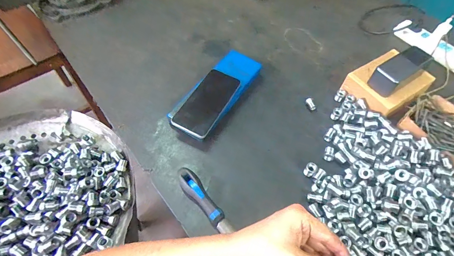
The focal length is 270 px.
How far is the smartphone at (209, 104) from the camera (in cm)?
53.9
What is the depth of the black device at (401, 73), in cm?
56.5
